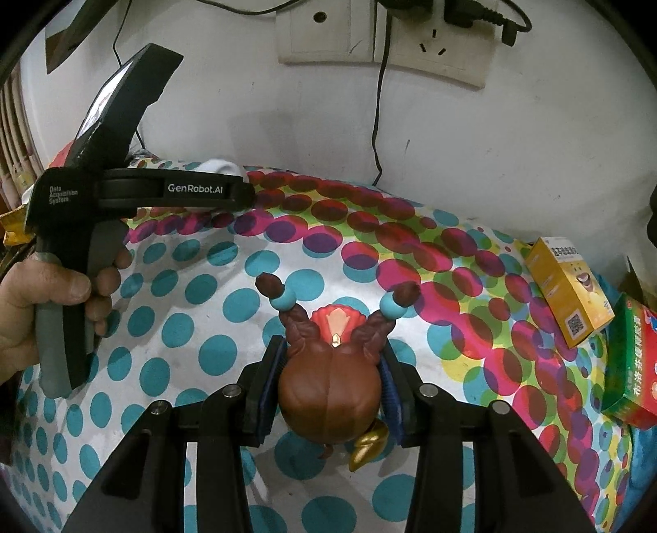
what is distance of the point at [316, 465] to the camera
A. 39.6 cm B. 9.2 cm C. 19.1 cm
B

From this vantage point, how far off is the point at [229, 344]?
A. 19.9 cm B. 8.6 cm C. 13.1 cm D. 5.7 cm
C

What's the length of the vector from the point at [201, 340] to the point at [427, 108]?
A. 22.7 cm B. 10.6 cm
A

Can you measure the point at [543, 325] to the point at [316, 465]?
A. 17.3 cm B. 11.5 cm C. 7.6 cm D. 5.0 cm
A

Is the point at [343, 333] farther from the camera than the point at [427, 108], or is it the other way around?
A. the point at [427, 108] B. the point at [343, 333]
A

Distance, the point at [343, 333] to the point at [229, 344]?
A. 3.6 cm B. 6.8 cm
B

